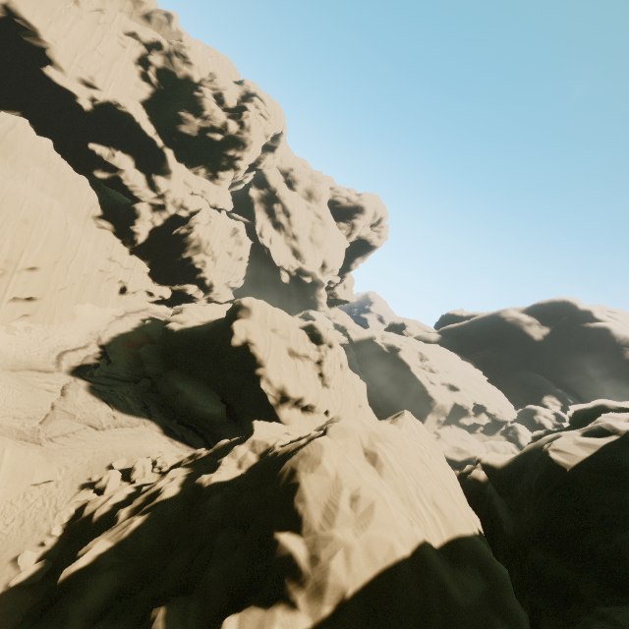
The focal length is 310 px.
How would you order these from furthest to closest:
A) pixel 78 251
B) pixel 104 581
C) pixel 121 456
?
1. pixel 78 251
2. pixel 121 456
3. pixel 104 581

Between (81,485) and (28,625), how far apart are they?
25.9ft

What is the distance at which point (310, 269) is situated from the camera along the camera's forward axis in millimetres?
67250

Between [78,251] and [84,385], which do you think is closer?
[84,385]

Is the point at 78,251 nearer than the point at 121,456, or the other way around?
the point at 121,456

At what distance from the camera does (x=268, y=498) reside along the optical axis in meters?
10.6

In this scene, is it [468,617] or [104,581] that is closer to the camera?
[468,617]

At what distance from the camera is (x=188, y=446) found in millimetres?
23891

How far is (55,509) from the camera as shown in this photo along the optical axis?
49.2 feet

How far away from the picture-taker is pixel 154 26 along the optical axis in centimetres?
4838

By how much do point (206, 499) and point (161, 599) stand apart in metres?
3.39

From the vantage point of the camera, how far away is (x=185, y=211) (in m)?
45.7

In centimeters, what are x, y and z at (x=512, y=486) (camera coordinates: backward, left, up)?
(-2184, -1375, -1198)

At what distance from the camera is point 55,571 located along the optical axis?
41.3 feet

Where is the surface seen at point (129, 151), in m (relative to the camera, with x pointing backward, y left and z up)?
(-43.28, 25.50, 22.38)

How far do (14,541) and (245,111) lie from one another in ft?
179

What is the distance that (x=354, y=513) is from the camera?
984cm

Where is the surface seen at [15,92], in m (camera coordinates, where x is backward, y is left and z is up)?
(-37.59, 35.77, 26.49)

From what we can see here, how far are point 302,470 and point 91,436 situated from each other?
16.8m

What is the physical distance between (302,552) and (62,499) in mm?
14068

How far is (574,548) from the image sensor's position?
13711 mm

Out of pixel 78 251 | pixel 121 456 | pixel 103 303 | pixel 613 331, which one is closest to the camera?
pixel 121 456

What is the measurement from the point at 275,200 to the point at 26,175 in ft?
163
